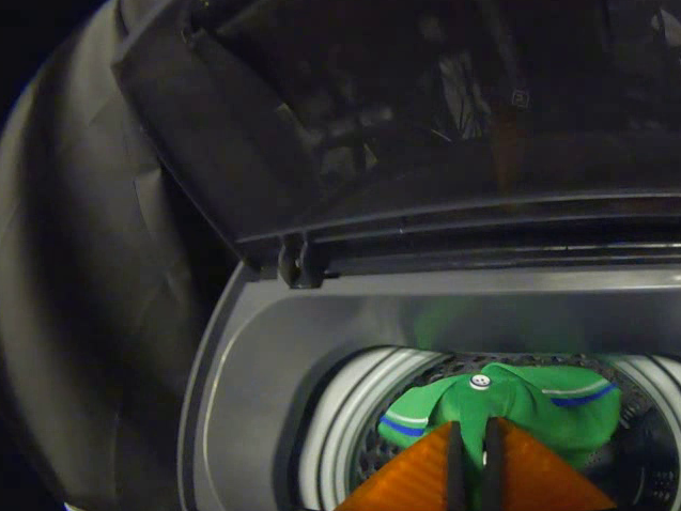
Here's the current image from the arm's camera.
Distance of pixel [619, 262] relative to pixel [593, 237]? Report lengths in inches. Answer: 0.8
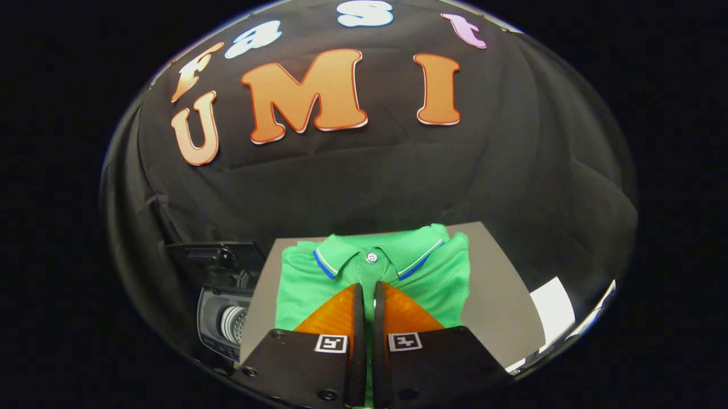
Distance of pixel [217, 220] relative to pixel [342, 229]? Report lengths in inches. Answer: 25.0
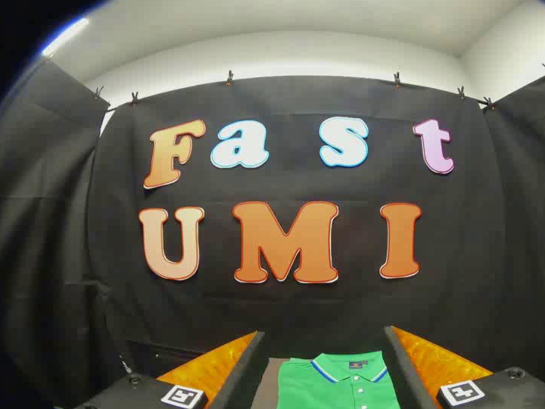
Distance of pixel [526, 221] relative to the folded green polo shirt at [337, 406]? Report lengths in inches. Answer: 45.8
